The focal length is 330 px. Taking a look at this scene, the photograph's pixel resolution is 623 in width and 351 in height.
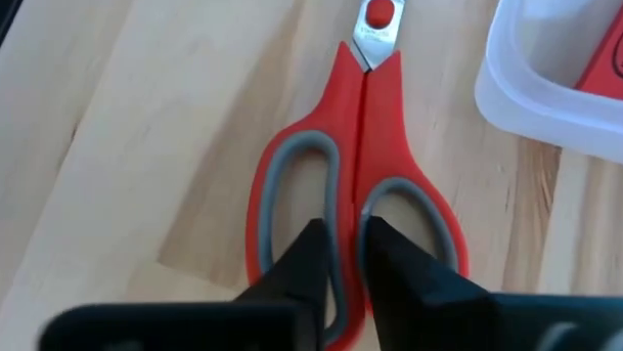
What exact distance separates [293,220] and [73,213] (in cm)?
7.1

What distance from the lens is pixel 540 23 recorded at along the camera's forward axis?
0.094 metres

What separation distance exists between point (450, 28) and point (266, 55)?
0.057 m

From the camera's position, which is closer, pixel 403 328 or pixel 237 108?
pixel 403 328

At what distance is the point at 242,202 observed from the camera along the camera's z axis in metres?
0.099

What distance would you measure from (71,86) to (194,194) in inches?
2.35

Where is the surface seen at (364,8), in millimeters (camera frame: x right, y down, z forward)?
(16, -52, 102)

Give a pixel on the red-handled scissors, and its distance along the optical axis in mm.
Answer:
(350, 185), 96 mm

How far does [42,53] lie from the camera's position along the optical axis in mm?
116

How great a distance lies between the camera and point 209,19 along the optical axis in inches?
4.35

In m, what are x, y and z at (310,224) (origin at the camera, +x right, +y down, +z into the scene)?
(0.000, 0.015, 0.098)

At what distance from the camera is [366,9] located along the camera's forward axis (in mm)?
102

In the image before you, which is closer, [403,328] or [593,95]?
[403,328]

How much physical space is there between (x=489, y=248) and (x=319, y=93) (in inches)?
2.62

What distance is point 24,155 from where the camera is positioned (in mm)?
111

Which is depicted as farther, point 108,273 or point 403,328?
point 108,273

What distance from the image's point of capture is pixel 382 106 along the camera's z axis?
9.9 cm

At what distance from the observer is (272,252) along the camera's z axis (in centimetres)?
9.5
